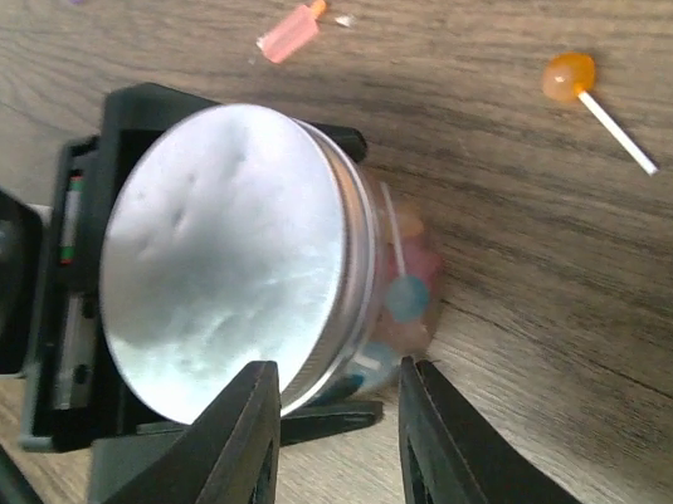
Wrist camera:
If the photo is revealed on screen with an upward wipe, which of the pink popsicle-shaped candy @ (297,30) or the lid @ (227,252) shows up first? the lid
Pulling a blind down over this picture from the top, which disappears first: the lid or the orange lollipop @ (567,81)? the orange lollipop
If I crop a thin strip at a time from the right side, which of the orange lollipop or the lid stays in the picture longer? the lid
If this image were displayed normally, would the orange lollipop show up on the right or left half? right
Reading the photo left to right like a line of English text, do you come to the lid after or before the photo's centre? before
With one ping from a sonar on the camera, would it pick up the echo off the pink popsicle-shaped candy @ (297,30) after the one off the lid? yes
